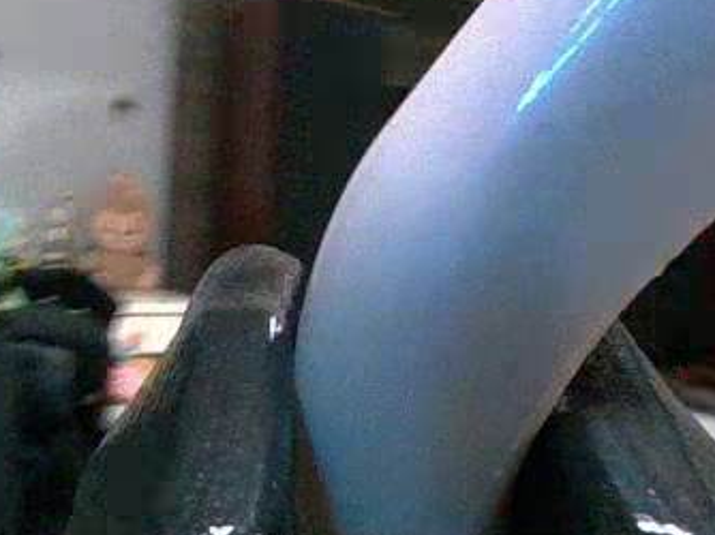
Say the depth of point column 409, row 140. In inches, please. 2.5
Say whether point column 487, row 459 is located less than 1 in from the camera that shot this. no
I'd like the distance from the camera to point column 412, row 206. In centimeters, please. 6.1
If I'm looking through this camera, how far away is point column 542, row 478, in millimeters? 66
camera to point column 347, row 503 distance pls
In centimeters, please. 6.8
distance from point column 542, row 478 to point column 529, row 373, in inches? 0.3
